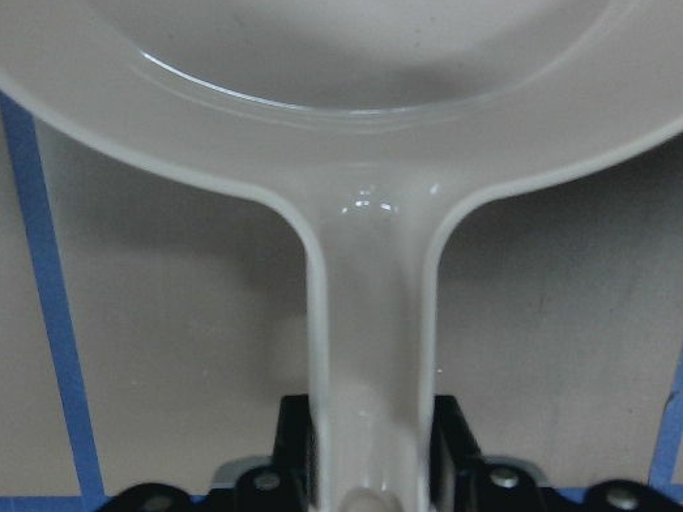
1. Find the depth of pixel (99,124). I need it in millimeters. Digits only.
143
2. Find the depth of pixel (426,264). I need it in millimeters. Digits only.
150
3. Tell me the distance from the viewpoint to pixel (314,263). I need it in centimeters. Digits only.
14.7
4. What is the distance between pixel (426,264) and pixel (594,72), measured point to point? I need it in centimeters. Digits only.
8.4
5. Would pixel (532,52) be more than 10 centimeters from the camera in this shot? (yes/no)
yes
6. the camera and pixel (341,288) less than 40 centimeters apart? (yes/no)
yes
